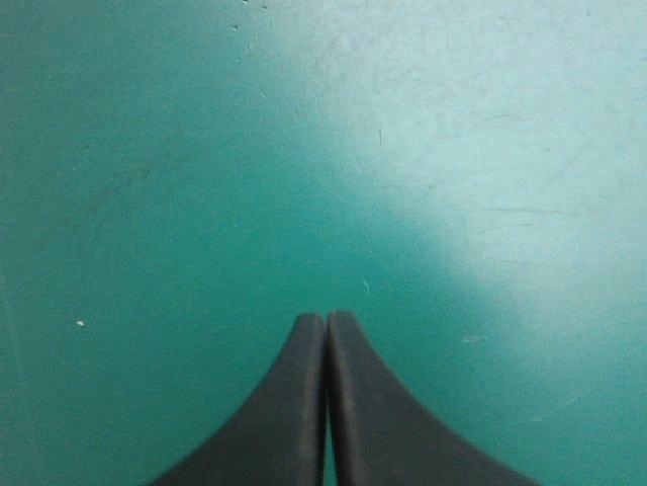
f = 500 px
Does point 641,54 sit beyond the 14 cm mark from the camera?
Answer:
yes
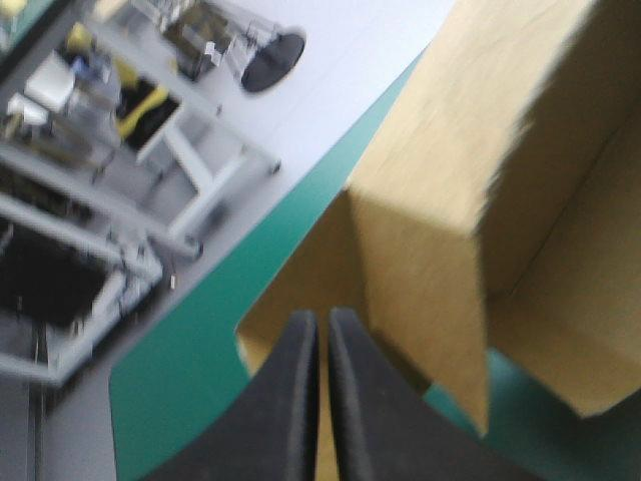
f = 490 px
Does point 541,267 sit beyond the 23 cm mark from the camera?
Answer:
yes
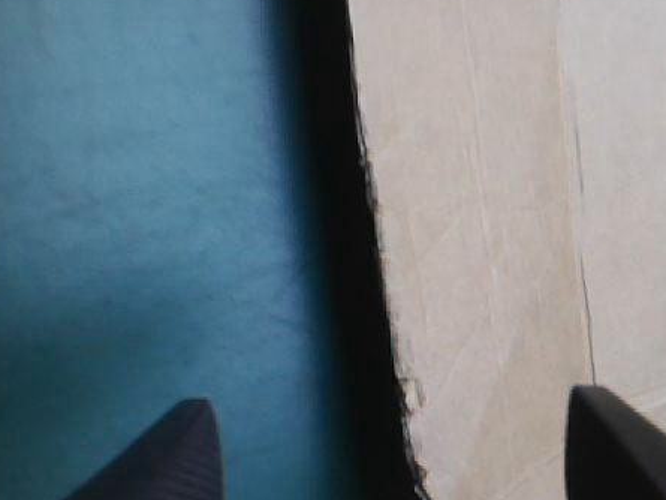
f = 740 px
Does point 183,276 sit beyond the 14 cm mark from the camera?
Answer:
yes
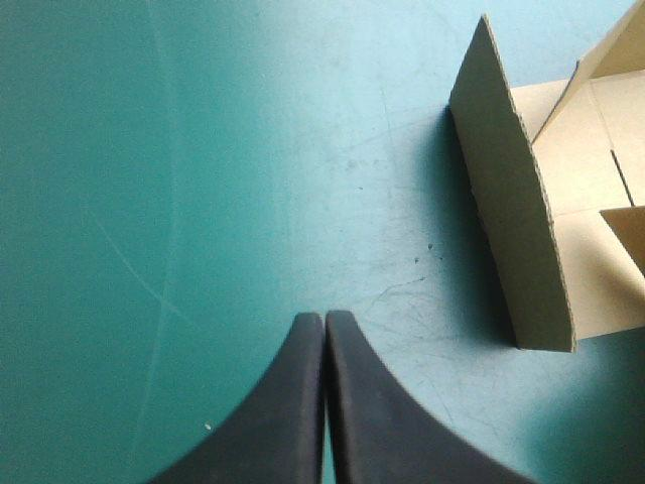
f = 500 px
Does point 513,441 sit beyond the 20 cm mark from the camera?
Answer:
yes
